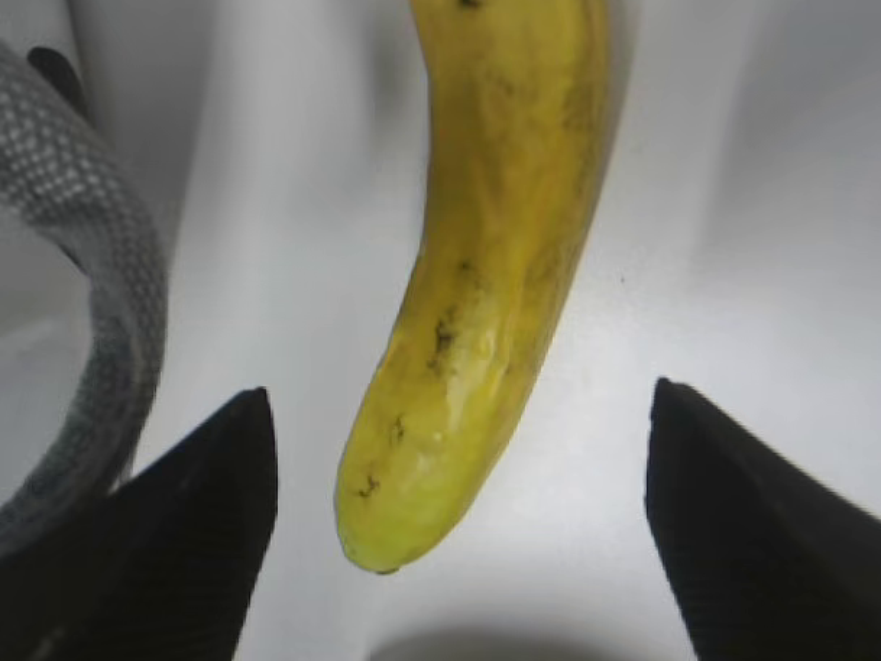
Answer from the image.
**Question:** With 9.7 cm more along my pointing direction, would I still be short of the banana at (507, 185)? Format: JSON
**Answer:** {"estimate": false}

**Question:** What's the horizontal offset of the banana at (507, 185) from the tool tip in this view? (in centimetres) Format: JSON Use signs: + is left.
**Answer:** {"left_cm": -1.1}

